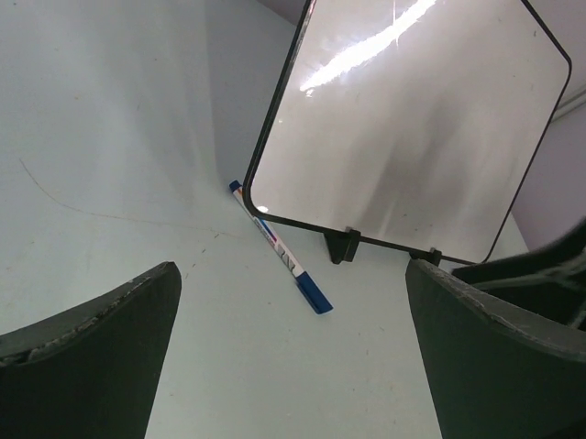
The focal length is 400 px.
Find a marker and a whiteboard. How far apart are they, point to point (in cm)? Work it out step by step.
Marker: pixel (321, 306), depth ≈ 34.4 cm
Whiteboard: pixel (424, 82), depth ≈ 37.6 cm
Difference across the image ≈ 23.1 cm
Depth difference = 37.6 - 34.4 = 3.2 cm
Distance = √(difference across the image² + depth difference²) = √(23.1² + 3.2²) = 23.3 cm
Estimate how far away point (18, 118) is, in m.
0.26
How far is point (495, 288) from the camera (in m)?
0.28
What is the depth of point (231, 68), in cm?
43.7
